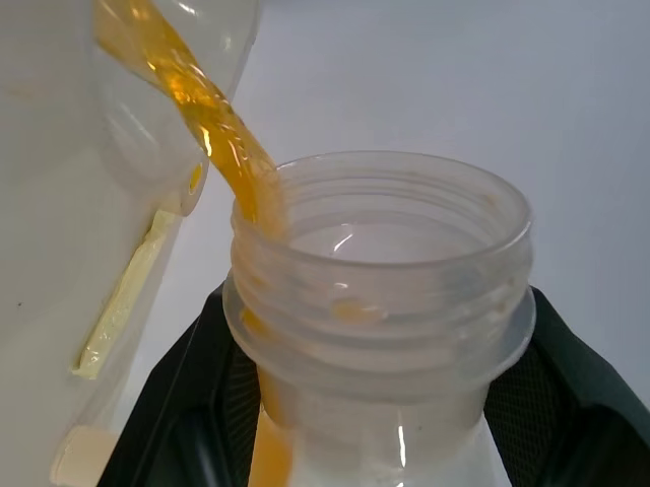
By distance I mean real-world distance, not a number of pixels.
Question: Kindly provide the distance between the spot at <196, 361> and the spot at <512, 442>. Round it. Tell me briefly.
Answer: Around 6 cm, point to point.

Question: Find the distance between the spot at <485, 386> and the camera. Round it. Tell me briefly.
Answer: 7 cm or so.

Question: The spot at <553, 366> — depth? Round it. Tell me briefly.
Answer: Maybe 6 cm.

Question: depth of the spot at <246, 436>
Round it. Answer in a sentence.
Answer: That's 7 cm.

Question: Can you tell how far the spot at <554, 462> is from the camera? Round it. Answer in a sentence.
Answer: That's 6 cm.

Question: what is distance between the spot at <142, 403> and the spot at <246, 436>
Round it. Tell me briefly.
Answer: About 2 cm.

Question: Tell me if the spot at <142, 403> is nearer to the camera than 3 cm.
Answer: No.

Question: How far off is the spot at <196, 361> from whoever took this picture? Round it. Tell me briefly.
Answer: 6 cm from the camera.

